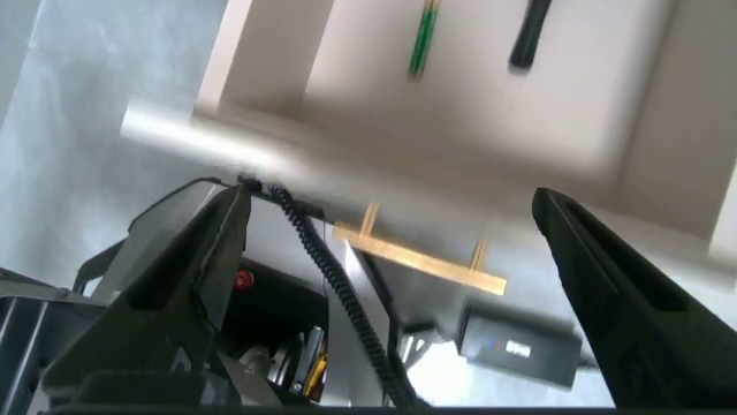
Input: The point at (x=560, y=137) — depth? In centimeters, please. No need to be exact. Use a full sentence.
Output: In camera coordinates, the point at (x=560, y=137) has a depth of 37 cm.
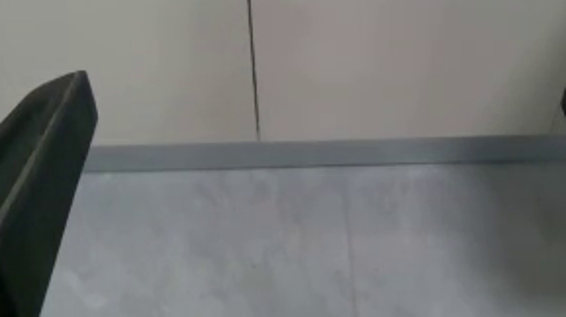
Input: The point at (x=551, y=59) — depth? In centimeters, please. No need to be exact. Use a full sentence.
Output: In camera coordinates, the point at (x=551, y=59) has a depth of 80 cm.
